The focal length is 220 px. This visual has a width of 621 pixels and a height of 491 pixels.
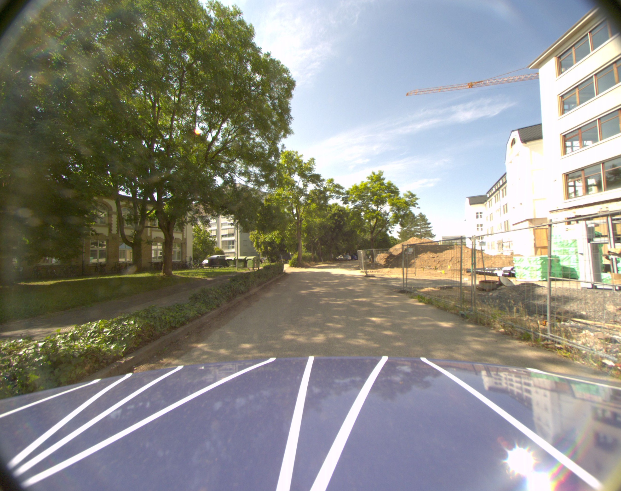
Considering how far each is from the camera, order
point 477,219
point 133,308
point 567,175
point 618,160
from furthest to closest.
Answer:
point 477,219
point 567,175
point 618,160
point 133,308

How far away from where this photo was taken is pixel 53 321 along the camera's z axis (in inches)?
216

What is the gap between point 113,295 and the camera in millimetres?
8321

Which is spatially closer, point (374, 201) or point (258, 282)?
point (258, 282)

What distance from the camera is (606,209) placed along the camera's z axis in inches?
693

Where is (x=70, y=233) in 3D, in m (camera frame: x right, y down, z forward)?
(-11.20, -0.67, 10.10)

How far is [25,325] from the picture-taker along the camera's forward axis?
5209mm

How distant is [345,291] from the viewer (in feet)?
33.8

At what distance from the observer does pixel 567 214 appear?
800 inches

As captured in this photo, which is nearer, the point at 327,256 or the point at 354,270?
the point at 354,270

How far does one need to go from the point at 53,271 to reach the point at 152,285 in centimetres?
1286

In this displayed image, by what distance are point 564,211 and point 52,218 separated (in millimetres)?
36829

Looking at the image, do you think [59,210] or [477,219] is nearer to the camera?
[59,210]

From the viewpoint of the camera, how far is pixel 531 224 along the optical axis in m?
31.0

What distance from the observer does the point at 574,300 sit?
18.7 feet

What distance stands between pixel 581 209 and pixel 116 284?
35311 mm

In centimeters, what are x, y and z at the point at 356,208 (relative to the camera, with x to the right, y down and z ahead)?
(593, -520, 2906)

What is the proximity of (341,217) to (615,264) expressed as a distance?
3281 cm

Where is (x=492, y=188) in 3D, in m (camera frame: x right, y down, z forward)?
(50.70, -16.54, 60.98)

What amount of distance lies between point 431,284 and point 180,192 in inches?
503

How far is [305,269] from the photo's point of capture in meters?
24.7

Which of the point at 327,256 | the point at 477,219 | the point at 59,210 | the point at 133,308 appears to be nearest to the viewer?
the point at 133,308

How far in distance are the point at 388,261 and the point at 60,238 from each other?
2929 cm
